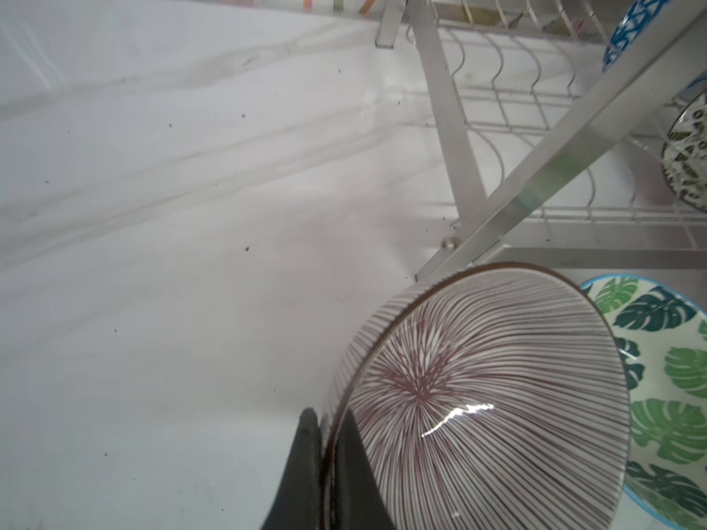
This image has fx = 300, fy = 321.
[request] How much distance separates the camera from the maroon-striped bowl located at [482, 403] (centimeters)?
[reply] Around 14.3 centimeters.
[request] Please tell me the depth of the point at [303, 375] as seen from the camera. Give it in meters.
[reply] Around 0.194 meters.
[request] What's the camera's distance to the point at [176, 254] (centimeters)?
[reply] Around 20.5 centimeters.
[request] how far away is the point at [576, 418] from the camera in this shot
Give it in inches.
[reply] Around 5.0 inches.
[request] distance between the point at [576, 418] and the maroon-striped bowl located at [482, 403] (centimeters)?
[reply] Around 3.4 centimeters.
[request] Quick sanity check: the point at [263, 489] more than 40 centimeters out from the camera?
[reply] No.
